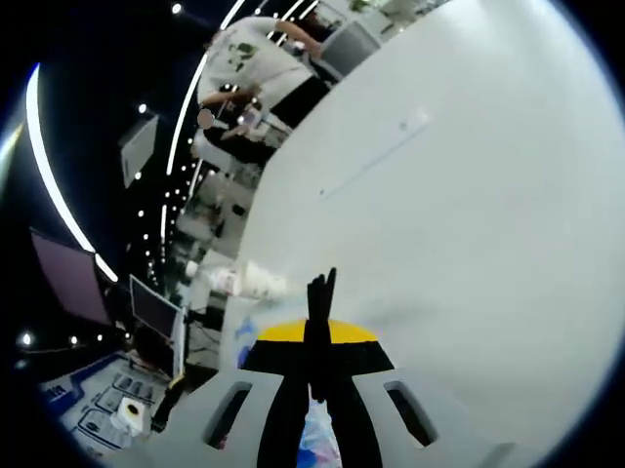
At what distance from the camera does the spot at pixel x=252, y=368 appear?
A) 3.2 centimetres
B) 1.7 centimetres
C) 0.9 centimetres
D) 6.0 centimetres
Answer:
D
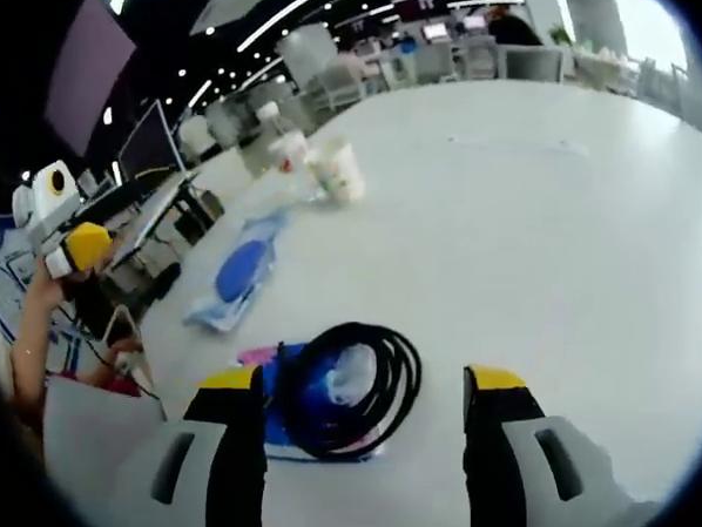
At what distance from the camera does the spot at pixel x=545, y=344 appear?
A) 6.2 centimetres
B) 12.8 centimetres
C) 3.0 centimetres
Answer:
B
